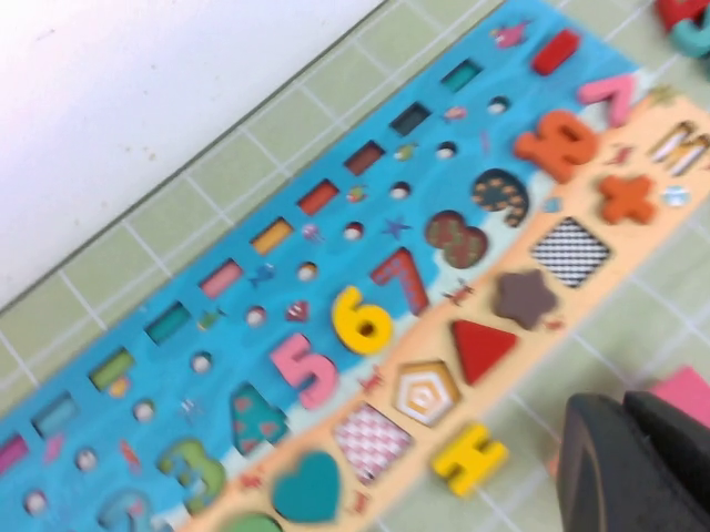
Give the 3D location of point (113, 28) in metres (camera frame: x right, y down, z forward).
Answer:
(-0.121, -0.122, 0.339)

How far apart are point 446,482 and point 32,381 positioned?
0.234 metres

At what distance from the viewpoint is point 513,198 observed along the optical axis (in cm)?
39.2

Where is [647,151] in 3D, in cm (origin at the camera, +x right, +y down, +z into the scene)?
(16.8, -7.0, 39.5)

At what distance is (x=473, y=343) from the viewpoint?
14.05 inches

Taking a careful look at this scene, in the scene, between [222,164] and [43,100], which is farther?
[222,164]

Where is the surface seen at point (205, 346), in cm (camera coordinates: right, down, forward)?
(-8.4, 4.1, 37.5)

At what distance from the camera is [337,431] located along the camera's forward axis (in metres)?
0.354

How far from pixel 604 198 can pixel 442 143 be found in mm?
99

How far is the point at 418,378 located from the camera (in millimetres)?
358

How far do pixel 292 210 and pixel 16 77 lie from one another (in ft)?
0.508

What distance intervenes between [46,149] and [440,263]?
22.1 centimetres

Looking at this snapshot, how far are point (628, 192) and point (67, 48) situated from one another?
0.998 feet

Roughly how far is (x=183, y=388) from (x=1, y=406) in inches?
4.06

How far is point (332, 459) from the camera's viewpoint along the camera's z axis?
13.71 inches

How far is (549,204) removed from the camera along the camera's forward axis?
387mm

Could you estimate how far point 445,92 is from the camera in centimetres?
42.3

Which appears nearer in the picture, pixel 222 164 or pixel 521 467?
pixel 521 467

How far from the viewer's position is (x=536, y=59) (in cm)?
42.2

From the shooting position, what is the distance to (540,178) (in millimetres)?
392
